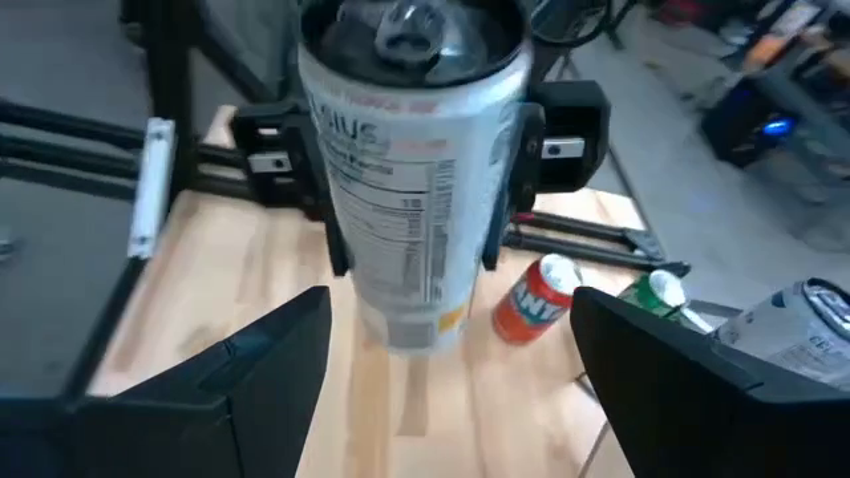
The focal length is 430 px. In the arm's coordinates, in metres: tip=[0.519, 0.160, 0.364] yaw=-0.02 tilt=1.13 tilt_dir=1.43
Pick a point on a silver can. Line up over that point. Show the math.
Silver can: pixel (792, 331)
Where the gripper would land: below the image
Error right in the image ~ 0.260 m
Error up in the image ~ 0.083 m
Image right, in the arm's axes = (cos(yaw), sin(yaw)) = (cos(-0.02), sin(-0.02)) = (1.000, -0.020)
Image up, in the arm's axes = (-sin(yaw), cos(yaw)) = (0.020, 1.000)
Move = error right * image right + error up * image up = 0.260 * (1.000, -0.020) + 0.083 * (0.020, 1.000) = (0.262, 0.078) m
Target = tip + move = (0.519, 0.160) + (0.262, 0.078) = (0.781, 0.238) m
Distance to move = sqrt(0.262**2 + 0.078**2) = 0.273 m
Lined up already (within 0.02 m)? 0.273 >= 0.02, so no
